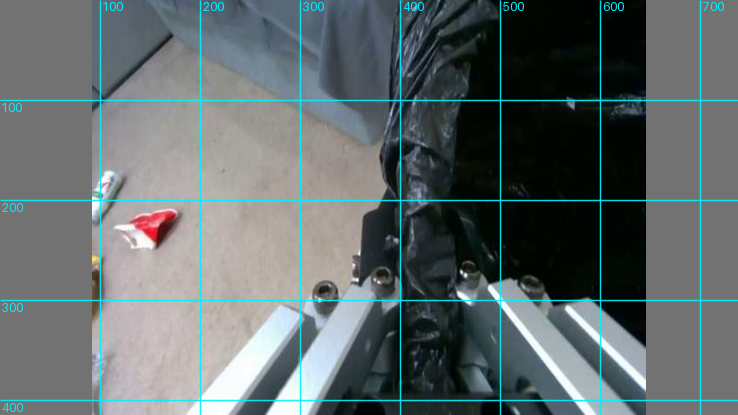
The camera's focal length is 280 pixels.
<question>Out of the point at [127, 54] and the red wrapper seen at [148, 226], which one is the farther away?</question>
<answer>point at [127, 54]</answer>
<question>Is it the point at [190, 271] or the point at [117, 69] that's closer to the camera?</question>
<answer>point at [190, 271]</answer>
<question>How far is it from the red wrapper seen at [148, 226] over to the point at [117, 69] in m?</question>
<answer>0.985</answer>
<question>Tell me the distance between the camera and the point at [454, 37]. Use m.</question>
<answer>0.124</answer>
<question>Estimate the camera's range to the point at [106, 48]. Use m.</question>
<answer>1.250</answer>
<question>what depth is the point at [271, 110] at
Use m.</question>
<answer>0.833</answer>
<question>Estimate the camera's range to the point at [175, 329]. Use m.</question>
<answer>0.592</answer>
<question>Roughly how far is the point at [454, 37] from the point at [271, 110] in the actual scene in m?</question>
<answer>0.797</answer>
